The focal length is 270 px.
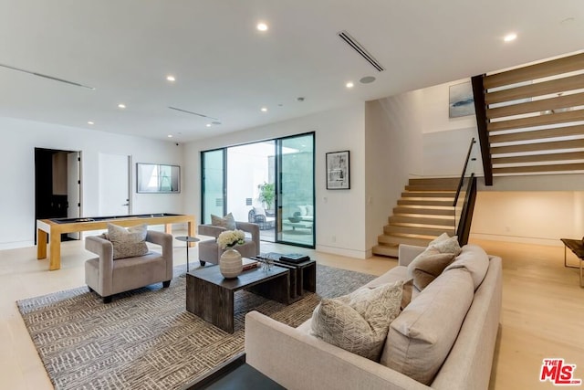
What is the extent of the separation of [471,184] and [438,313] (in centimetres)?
488

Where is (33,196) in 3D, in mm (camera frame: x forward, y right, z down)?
(6141, -5800, 41)

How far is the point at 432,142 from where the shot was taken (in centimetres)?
772

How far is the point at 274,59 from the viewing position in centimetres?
334

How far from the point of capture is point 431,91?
25.8ft

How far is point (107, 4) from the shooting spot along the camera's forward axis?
236 cm

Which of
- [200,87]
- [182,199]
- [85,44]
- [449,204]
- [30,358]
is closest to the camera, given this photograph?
[30,358]

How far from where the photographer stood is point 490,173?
17.5 ft

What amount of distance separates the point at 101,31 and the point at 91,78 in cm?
144

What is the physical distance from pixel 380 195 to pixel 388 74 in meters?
2.49

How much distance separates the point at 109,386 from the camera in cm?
176

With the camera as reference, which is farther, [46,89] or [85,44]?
[46,89]

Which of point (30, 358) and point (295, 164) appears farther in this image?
point (295, 164)

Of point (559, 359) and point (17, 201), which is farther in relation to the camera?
point (17, 201)

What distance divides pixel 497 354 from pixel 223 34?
3747 millimetres

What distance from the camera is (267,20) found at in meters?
2.57

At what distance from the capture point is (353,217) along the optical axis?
5145 millimetres

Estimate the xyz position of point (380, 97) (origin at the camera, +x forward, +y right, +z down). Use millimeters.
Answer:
(4754, 1544, -1695)

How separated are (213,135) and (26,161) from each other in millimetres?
4111

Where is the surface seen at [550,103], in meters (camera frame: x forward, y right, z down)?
(4.16, 3.93, -1.38)

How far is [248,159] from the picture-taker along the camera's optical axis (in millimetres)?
8172

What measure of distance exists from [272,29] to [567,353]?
376cm

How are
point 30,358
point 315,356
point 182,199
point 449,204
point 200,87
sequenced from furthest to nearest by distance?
point 182,199
point 449,204
point 200,87
point 30,358
point 315,356
